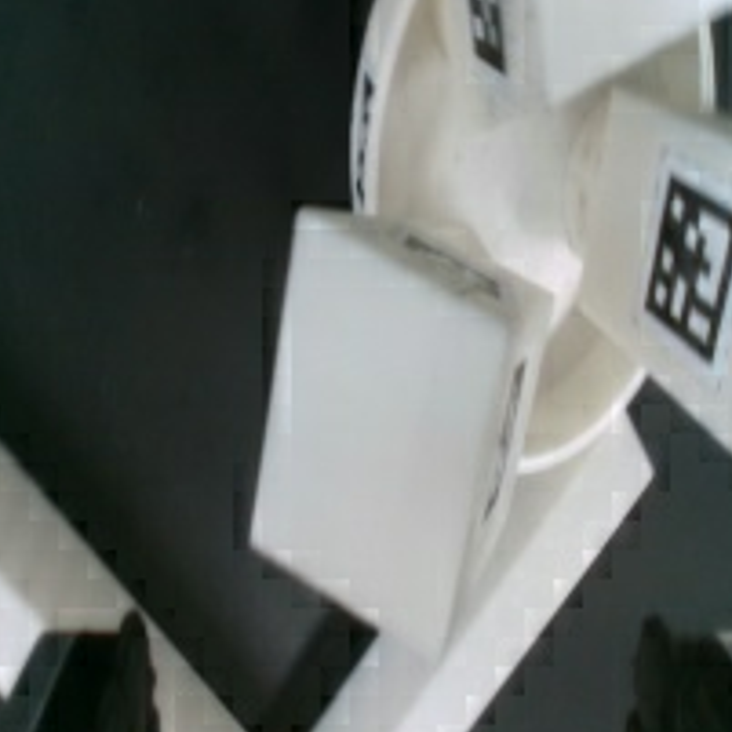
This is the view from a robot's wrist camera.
The point at (169, 78) is at a depth of 16.9 centimetres.
In this image, the depth of the point at (529, 577) is roughly 19.4 centimetres.
The 3D distance between the point at (398, 664) and the point at (719, 296) comes to 12.7 centimetres.
The photo places the point at (89, 307) at a depth of 18.1 centimetres.
For the point at (384, 213) versus the point at (719, 296), closer to the camera is the point at (719, 296).
In this image, the depth of the point at (398, 664) is roughly 21.3 centimetres.
